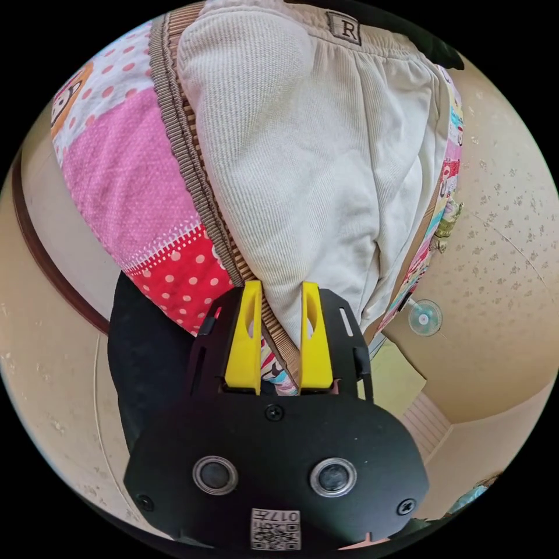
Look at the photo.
Find the distance between point (391, 328) and the camera. A rough figure will do. Write numbers in words. Answer: one hundred seventy-five centimetres
Find the distance between point (410, 377) and the camera. A rough figure will do. Write numbers in words. Answer: one hundred fifty-seven centimetres
Find the distance between point (353, 163) and the camera. A rough figure will do. Write numbers in words. Answer: twelve centimetres
Find the distance between point (198, 172) and the camera. A rough figure will do. Write numbers in words. Answer: eight centimetres
Find the distance between point (216, 350) and the camera. A rough figure will do. Write numbers in words. Answer: seven centimetres
